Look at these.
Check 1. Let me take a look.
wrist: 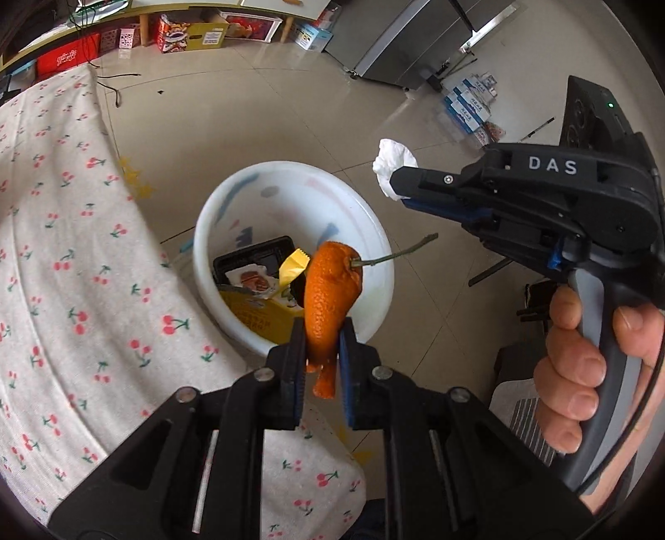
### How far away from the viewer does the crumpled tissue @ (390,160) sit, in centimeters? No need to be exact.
Approximately 14 cm

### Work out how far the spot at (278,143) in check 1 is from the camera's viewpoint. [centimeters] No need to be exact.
Approximately 68 cm

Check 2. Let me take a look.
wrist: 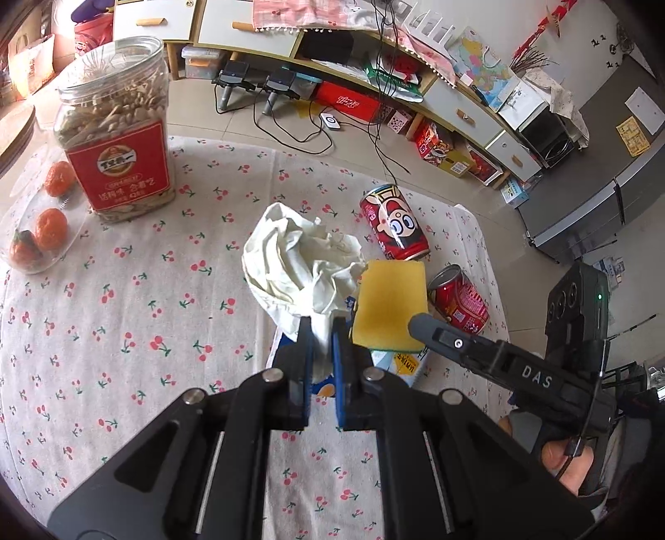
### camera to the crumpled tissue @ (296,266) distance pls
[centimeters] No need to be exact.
Approximately 12 cm

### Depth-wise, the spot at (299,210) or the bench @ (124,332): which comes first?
The bench @ (124,332)

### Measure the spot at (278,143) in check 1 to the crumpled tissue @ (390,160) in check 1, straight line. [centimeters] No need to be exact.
Approximately 63 cm

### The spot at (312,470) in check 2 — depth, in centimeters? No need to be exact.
Approximately 16 cm

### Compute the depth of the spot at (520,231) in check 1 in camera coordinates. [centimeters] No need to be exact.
Approximately 12 cm

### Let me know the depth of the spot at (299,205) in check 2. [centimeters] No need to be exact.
Approximately 27 cm

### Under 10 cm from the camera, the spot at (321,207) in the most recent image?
No

